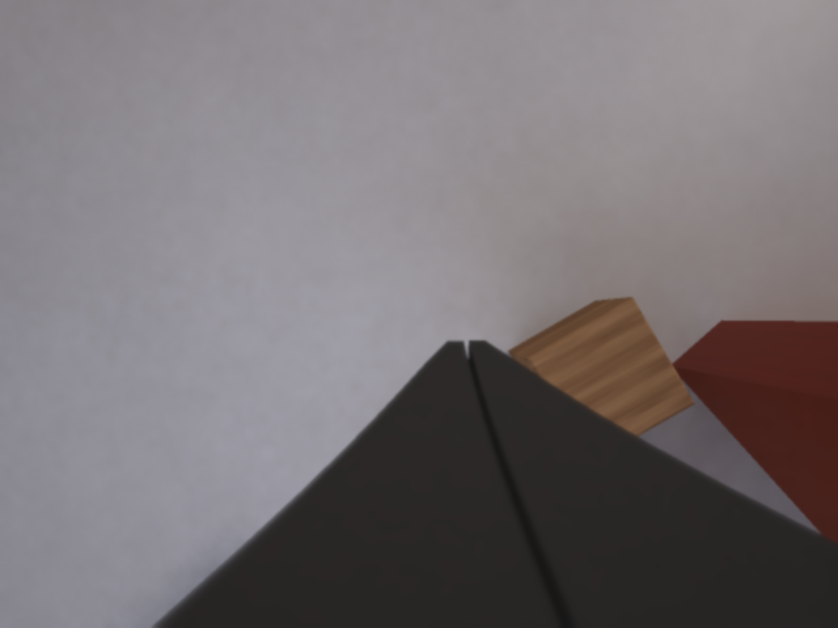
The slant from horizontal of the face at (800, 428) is 90°.
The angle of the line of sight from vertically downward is 1°.
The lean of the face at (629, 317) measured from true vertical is 90°.
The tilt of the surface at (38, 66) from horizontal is 0°.
